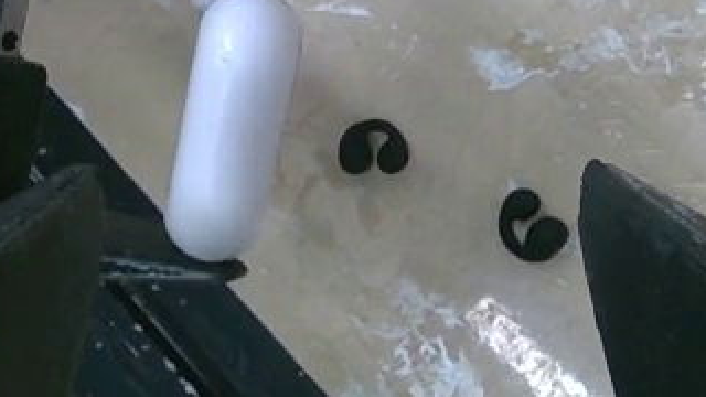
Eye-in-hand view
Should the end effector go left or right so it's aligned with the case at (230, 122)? left
